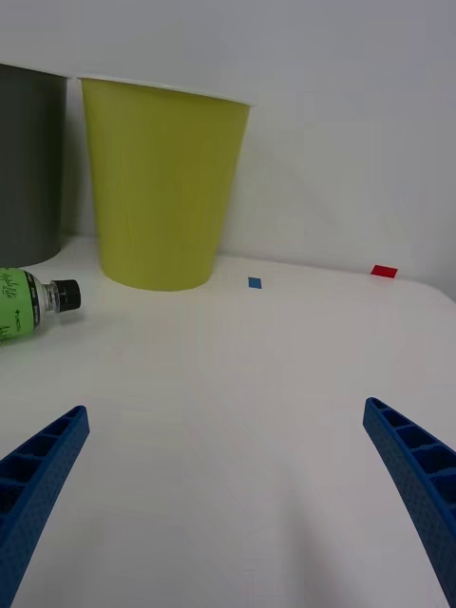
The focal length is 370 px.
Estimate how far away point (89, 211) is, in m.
0.595
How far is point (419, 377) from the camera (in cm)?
39.0
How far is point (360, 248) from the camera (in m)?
0.642
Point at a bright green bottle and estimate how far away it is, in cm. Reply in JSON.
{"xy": [28, 302], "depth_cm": 32.5}
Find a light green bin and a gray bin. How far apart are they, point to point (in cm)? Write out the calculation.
Light green bin: at (164, 180), depth ≈ 40.6 cm
Gray bin: at (28, 162), depth ≈ 42.7 cm
Offset in the image plane ≈ 16.4 cm
Depth offset = 42.7 - 40.6 = 2.1 cm
Straight-line distance = √(offset in the image plane² + depth offset²) = √(16.4² + 2.1²) = 16.5 cm
